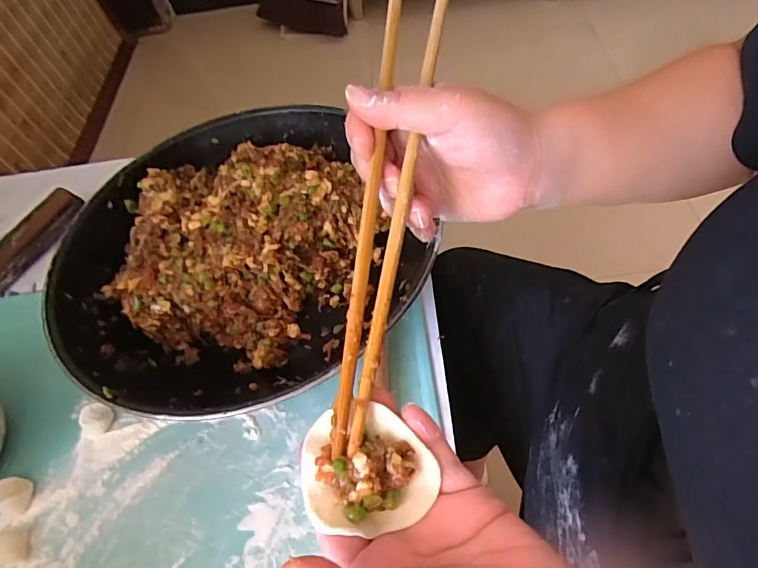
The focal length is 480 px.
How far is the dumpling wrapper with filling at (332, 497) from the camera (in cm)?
20.7
